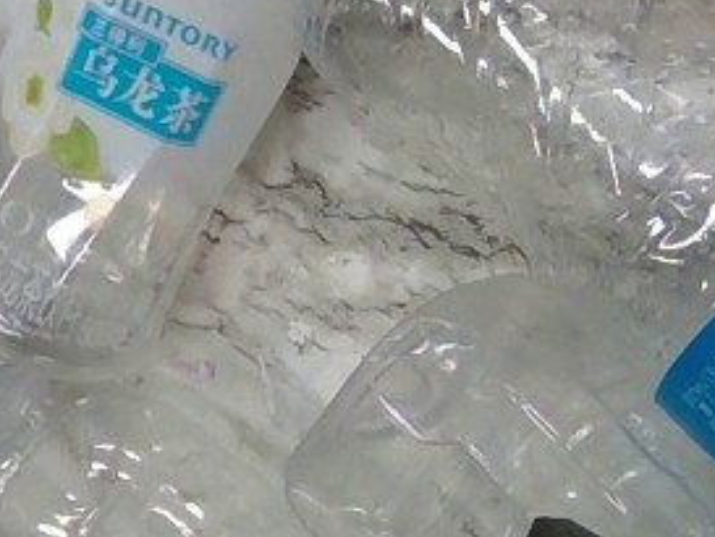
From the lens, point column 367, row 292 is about 278 mm away.
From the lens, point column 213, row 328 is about 306 mm away.
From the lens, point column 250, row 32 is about 244 mm away.
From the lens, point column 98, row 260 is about 257 mm away.
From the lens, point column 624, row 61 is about 239 mm away.
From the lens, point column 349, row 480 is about 206 mm away.
